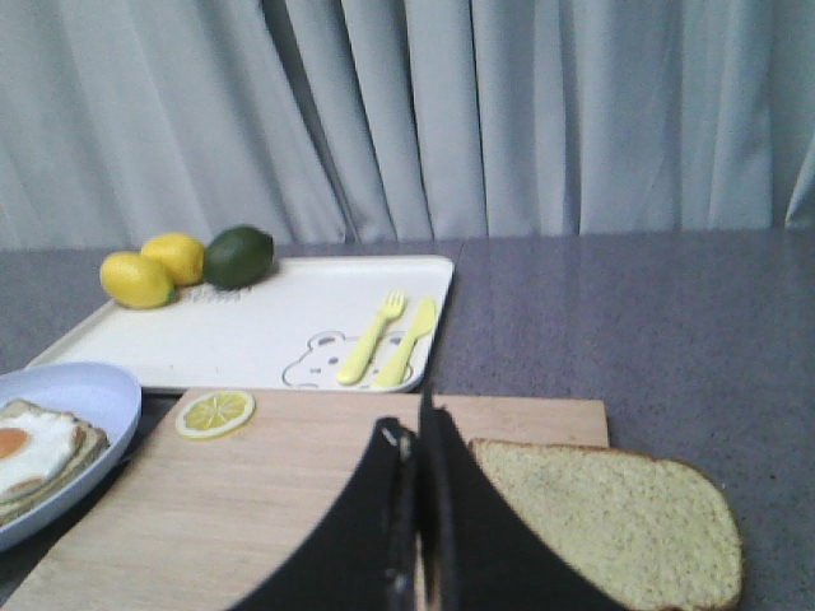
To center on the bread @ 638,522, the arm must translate right.
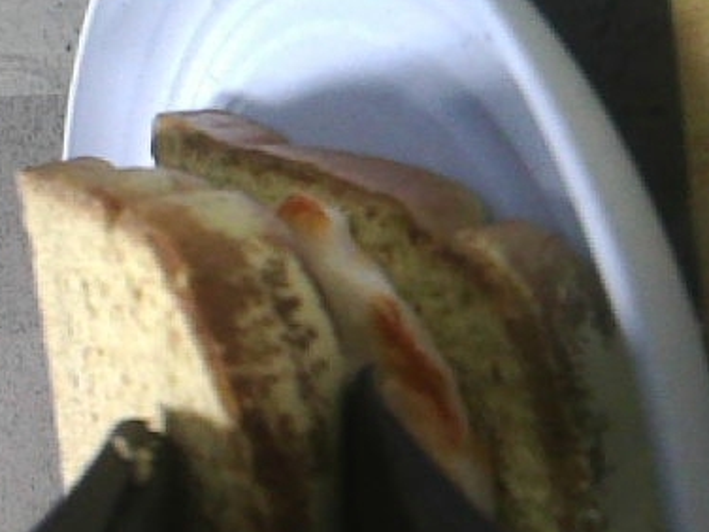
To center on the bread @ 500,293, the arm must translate right.
